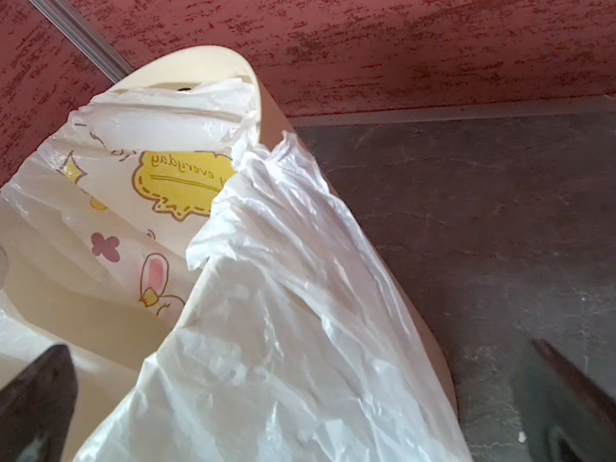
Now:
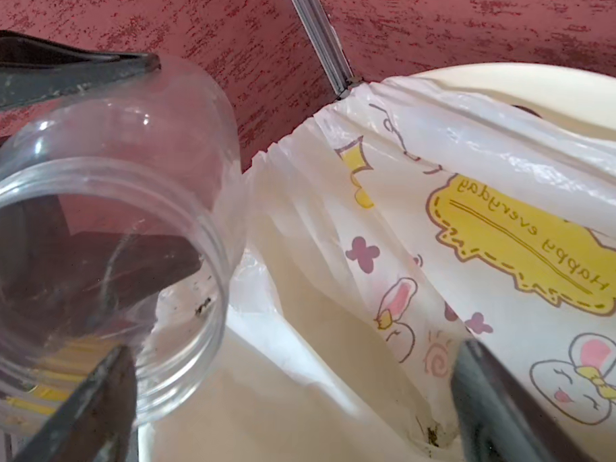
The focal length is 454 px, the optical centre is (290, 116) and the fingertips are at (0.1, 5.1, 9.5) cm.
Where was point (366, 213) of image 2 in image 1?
[103, 213]
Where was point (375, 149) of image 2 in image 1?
[83, 157]
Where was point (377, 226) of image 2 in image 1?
[114, 221]
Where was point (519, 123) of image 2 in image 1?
[160, 98]
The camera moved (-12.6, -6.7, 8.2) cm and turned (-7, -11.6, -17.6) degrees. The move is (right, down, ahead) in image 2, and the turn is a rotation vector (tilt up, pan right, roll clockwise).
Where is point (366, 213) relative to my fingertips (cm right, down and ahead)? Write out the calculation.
Match in image 1: (103, 213)
Lens distortion: small
Corrected for the turn = (103, 213) rotated by (7, 11.6, 17.6) degrees = (193, 110)
Parallax in x = 193 - 366 = -173 px
Pixels from centre = 193 - 290 = -97 px
Depth = (focal length * move right - pixels from centre * move ahead) / parallax = (454 * (-12.6) - (-97) * 8.2) / (-173) = (-5720.4 - (-795.4)) / (-173) = -4925 / (-173) = 28.5 cm
Right of the camera: about 4.8 cm
Down from the camera: about 5.7 cm
Offset = (right, down, depth) - fingertips = (4.8, 5.7, 28.5) - (0.1, 5.1, 9.5) = (4.7, 0.6, 19.0) cm
Between the fingers? no
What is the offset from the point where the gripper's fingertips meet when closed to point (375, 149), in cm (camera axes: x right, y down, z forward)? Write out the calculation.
Match in image 1: (83, 157)
Lens distortion: small
Corrected for the turn = (83, 157) rotated by (7, 11.6, 17.6) degrees = (190, 54)
Parallax in x = 190 - 375 = -185 px
Pixels from centre = 190 - 290 = -100 px
Depth = (focal length * move right - pixels from centre * move ahead) / parallax = (454 * (-12.6) - (-100) * 8.2) / (-185) = (-5720.4 - (-820)) / (-185) = -4900.4 / (-185) = 26.5 cm
Right of the camera = (x - centre x) * depth / focal length = (375 - 290) * 26.5 / 454 = 5.0 cm
Down from the camera = (y - centre y) * depth / focal length = (149 - 116) * 26.5 / 454 = 1.9 cm
Offset = (right, down, depth) - fingertips = (5.0, 1.9, 26.5) - (0.1, 5.1, 9.5) = (4.9, -3.2, 17.0) cm
Between the fingers? no
